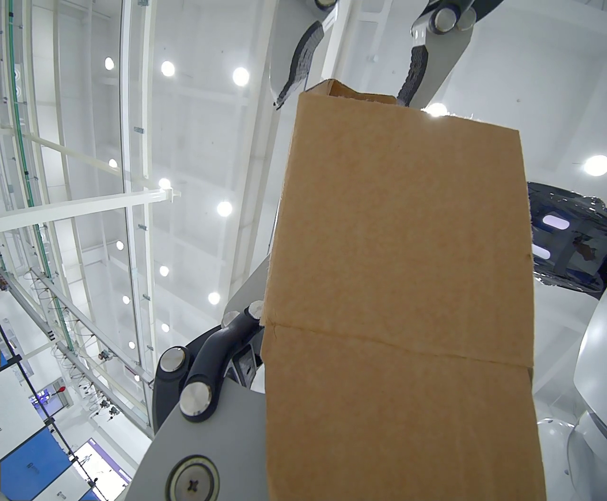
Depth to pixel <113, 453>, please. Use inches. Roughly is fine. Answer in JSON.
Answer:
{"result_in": 194}
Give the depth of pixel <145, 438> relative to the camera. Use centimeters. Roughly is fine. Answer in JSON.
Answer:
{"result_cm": 548}
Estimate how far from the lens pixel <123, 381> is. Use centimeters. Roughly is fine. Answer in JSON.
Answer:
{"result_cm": 604}
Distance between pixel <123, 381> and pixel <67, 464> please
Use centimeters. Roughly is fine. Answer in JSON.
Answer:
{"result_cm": 320}
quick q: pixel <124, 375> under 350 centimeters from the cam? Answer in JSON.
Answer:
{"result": false}
